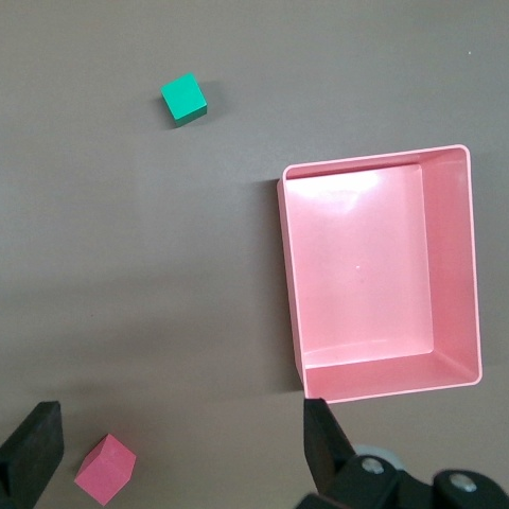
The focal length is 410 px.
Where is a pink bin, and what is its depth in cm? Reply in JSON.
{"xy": [379, 227], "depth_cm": 62.8}
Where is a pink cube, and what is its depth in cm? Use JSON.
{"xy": [105, 472], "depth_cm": 59.8}
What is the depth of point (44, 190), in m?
0.62
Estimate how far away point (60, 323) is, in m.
0.64
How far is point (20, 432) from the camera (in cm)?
12.5
